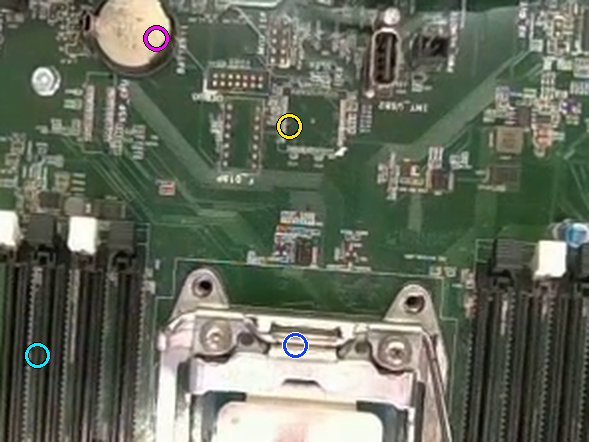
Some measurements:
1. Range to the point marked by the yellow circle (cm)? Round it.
Roughly 21 cm from the viewpoint.
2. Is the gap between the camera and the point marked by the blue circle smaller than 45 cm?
yes
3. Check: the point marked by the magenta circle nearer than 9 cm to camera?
no
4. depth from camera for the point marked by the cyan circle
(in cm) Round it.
That's 21 cm.
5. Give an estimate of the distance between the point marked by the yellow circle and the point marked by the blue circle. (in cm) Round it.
About 6 cm.
